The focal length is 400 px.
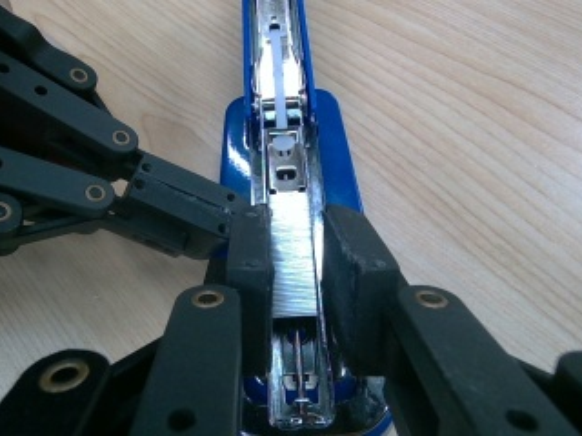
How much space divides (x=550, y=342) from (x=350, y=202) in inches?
3.12

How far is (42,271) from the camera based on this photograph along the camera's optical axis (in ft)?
0.49

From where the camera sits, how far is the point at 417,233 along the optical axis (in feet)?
0.50

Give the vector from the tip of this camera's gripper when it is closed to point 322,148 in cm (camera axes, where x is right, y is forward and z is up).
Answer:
(1.1, 4.3, 3.4)

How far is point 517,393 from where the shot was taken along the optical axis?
1.95 inches

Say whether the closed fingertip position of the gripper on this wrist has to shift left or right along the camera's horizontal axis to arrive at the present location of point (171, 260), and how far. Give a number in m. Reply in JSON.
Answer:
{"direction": "left", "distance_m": 0.047}

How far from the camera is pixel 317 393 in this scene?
9.1 centimetres

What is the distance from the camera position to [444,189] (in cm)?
16.0

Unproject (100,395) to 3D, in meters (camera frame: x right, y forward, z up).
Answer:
(-0.026, 0.051, -0.024)

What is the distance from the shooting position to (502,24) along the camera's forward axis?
0.20 metres

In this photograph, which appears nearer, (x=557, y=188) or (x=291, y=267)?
(x=291, y=267)

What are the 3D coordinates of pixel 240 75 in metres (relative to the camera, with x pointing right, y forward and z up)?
(-0.024, 0.190, 0.069)

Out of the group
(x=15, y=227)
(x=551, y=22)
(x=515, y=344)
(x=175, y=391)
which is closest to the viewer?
(x=175, y=391)

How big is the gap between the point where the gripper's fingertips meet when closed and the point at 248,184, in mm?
42

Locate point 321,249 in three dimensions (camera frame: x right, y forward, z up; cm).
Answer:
(0.7, 9.9, -0.8)

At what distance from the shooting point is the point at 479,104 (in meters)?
0.18

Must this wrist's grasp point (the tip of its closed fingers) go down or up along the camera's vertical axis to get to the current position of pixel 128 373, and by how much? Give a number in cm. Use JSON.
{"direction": "down", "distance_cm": 1.7}

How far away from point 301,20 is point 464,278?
0.12m

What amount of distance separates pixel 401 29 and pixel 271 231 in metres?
0.15

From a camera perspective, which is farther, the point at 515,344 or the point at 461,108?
the point at 461,108

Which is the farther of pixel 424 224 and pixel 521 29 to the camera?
pixel 521 29

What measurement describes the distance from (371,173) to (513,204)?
2.14 inches

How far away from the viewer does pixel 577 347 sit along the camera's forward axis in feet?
0.44

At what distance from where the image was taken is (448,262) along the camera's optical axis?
14.7cm

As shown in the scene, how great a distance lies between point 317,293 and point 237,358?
4.2 cm

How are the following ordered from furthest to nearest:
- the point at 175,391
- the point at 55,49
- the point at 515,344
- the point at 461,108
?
1. the point at 461,108
2. the point at 515,344
3. the point at 55,49
4. the point at 175,391

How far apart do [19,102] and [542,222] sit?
177mm
